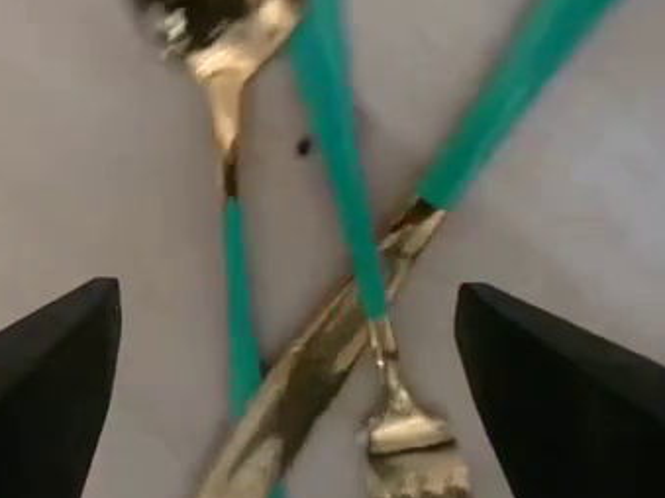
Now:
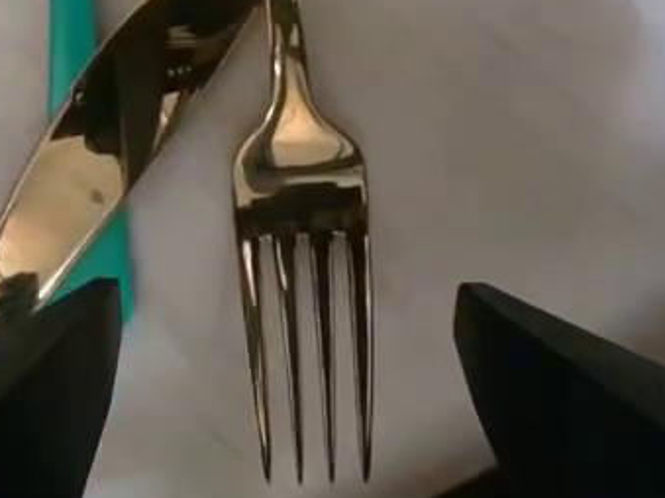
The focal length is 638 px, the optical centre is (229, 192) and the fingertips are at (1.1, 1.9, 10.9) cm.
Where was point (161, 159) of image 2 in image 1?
[305, 448]
